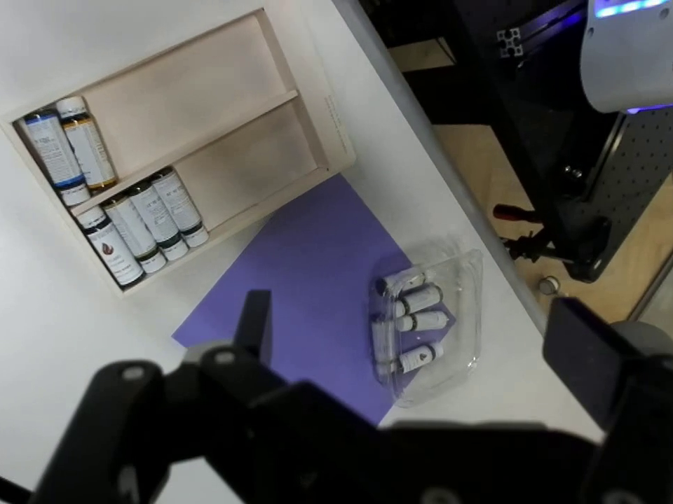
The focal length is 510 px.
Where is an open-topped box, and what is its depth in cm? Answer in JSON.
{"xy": [217, 109], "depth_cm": 50.3}
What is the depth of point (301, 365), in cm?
62.1
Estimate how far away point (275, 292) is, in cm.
58.2
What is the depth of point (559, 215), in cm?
74.6
